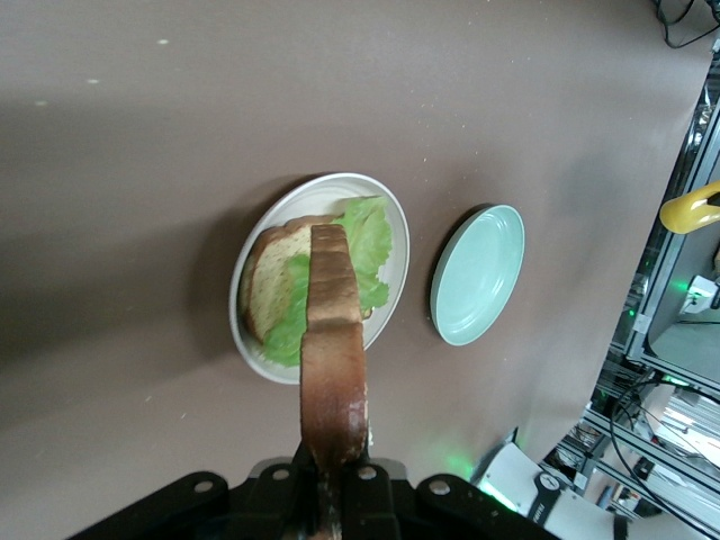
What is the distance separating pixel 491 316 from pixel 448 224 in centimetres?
19.9

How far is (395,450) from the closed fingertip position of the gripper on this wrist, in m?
0.527

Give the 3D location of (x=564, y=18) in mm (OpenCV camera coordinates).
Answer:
(262, -336, 565)

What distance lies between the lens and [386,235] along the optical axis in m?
0.393

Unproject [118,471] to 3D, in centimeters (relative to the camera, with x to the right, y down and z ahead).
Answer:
(-19.3, 15.5, 34.1)

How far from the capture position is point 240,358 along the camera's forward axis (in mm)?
388

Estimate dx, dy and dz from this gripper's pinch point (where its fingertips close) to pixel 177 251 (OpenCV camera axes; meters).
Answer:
(-0.124, -0.079, 0.150)

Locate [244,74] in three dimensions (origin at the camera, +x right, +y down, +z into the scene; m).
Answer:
(-0.083, -0.140, 0.304)

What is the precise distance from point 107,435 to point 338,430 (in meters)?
0.287

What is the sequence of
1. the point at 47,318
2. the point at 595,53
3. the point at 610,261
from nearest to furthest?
the point at 47,318 < the point at 595,53 < the point at 610,261

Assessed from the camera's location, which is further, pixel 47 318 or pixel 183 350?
pixel 183 350

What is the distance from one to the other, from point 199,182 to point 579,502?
93.1cm

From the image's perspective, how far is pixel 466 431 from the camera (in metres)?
0.817

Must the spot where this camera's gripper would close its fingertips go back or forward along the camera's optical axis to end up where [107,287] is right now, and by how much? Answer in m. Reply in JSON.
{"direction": "forward", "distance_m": 0.125}

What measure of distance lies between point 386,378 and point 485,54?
0.402 meters

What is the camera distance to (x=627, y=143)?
899 millimetres

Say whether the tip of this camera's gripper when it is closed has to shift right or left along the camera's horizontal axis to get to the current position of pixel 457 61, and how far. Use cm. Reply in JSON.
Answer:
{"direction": "right", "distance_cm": 10.8}

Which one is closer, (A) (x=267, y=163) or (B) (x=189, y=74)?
(B) (x=189, y=74)

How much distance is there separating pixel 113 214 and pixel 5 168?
58mm

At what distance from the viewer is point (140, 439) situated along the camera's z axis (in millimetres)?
345

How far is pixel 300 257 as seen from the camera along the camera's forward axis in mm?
360

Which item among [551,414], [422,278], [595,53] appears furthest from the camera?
[551,414]

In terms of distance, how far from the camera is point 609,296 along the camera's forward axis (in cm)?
123.3

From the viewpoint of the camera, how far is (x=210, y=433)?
1.290 ft

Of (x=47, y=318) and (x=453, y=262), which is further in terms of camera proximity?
(x=453, y=262)

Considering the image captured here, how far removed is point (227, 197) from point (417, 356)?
366 mm

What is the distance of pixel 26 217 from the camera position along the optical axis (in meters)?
0.246
